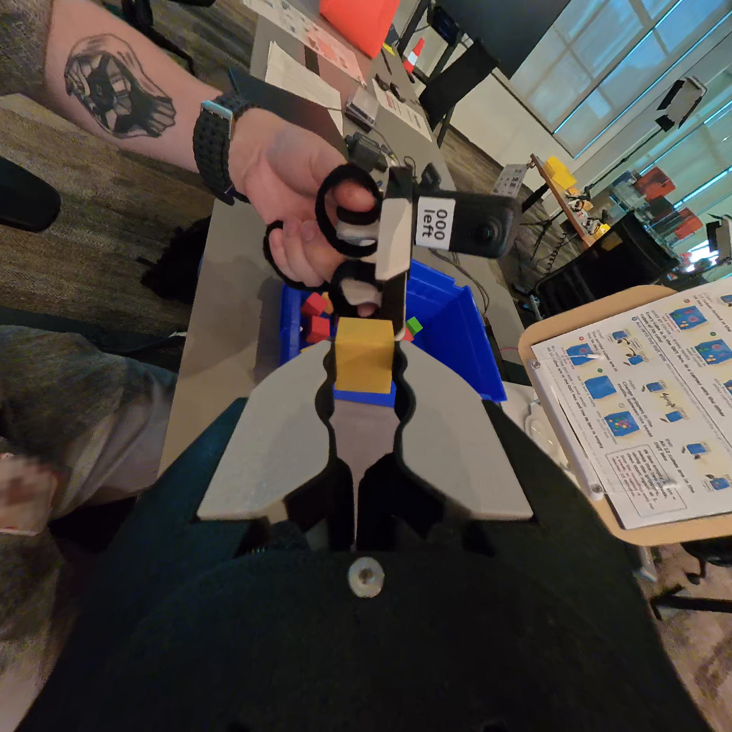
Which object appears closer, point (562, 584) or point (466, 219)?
point (562, 584)

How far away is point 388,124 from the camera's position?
109.9 centimetres

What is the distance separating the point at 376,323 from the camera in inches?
5.52

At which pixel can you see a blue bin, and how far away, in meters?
(447, 325), 0.533 meters

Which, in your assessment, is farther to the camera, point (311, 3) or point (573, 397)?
point (311, 3)

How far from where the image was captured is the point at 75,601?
31.1cm

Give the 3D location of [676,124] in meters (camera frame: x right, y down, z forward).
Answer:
(2.731, -2.118, 2.698)

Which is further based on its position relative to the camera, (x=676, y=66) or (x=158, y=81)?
(x=676, y=66)

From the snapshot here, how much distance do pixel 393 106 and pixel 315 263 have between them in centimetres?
141.1

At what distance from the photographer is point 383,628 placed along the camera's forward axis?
44 mm

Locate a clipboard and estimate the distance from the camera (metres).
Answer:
(641, 404), 0.437 metres

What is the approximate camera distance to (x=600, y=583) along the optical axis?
5.3cm

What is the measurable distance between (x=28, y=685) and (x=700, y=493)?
28.60 inches

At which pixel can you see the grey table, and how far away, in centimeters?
(222, 317), 36.2 centimeters

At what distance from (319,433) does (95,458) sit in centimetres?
40.8

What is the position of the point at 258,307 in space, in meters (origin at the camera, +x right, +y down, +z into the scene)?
(-0.138, -0.075, 0.395)

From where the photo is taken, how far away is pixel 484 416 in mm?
88

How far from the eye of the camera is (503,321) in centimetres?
77.0

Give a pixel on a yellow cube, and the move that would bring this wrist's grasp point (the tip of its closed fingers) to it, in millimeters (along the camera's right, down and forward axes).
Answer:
(363, 358), offset (-1, 5, -13)

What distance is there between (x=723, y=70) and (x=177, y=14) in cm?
645.0

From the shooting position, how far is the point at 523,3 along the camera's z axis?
257.8 centimetres
